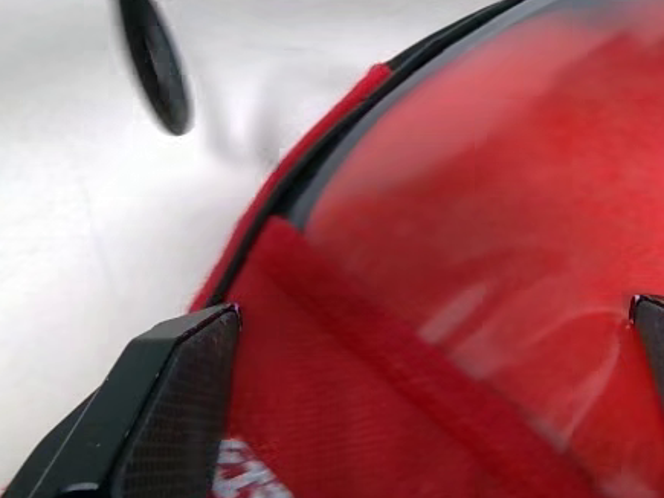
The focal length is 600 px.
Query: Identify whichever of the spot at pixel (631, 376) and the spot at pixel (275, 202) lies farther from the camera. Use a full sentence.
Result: Of the spot at pixel (631, 376) and the spot at pixel (275, 202), the one sitting further away is the spot at pixel (275, 202).
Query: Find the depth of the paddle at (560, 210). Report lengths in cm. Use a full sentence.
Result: The z-distance from the camera to the paddle at (560, 210) is 11.1 cm.
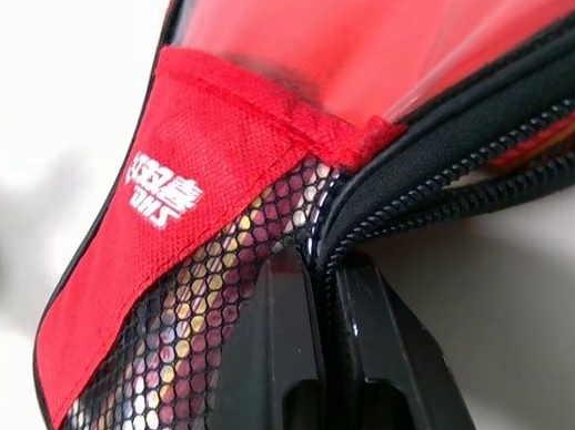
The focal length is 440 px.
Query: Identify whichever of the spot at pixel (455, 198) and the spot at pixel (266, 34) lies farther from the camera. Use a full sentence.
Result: Of the spot at pixel (455, 198) and the spot at pixel (266, 34), the one sitting further away is the spot at pixel (266, 34).
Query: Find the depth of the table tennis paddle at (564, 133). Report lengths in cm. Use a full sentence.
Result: The z-distance from the camera to the table tennis paddle at (564, 133) is 6.9 cm.
